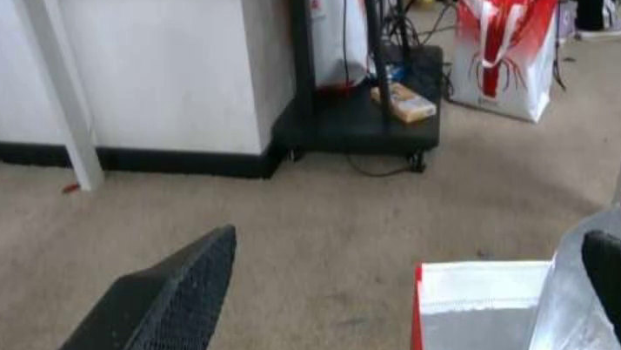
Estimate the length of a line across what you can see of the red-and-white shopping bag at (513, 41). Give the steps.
Physical span ~ 28.6 cm
Opposite edges: (455, 35), (555, 46)
Span in pixels = sqrt((555 - 455)**2 + (46 - 35)**2) = 101 px
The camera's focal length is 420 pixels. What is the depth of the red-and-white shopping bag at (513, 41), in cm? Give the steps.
Distance = focal length * physical span / span in pixels = 420 * 28.6 / 101 = 118.9 cm
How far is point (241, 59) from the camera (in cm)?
90.3
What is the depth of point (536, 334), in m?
0.280
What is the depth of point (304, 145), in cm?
103.9
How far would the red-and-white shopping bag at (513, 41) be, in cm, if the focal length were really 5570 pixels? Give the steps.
Distance = focal length * physical span / span in pixels = 5570 * 28.6 / 101 = 1577.2 cm
